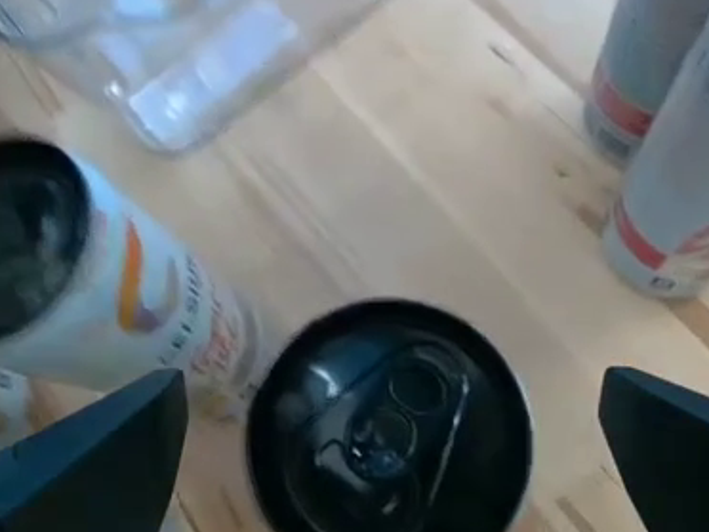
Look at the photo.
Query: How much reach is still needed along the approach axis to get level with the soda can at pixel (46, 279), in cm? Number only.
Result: 3.9
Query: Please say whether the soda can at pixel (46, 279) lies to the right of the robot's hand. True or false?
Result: False.
